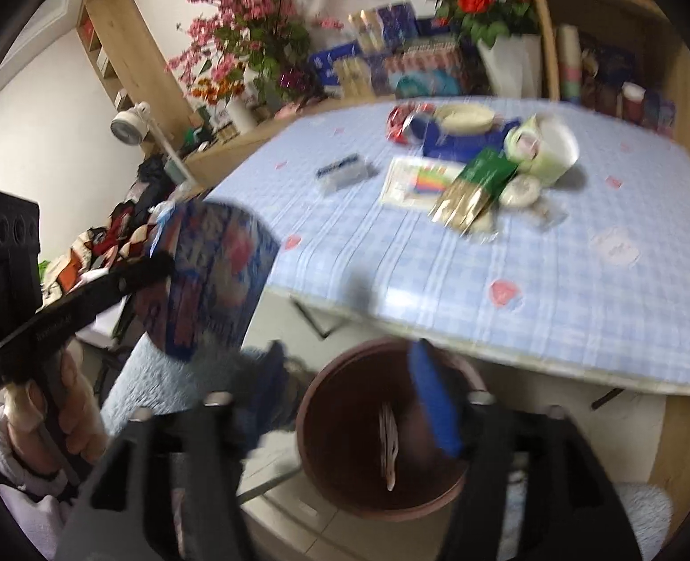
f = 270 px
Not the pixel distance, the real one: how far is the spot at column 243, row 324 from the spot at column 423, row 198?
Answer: ~24.1 cm
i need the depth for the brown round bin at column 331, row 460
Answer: It's about 36.8 cm away.
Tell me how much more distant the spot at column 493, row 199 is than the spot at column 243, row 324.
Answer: The spot at column 493, row 199 is 5.4 cm farther back.
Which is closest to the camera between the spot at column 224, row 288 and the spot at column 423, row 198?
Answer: The nearer one is the spot at column 224, row 288.
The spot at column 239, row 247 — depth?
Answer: 18.1 cm.
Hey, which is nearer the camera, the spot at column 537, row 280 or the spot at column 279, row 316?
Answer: The spot at column 537, row 280, I think.
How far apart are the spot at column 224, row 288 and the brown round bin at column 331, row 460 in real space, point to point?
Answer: Straight line: 34.3 cm.
